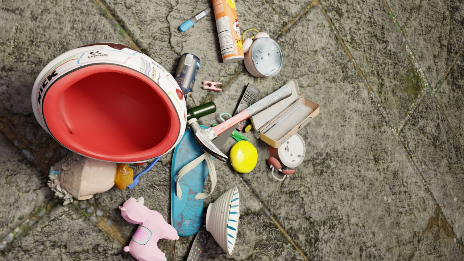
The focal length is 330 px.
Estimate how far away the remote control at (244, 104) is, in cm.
98.2
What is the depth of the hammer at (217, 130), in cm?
92.0
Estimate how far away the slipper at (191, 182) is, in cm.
86.6
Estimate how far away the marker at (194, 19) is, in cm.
92.3
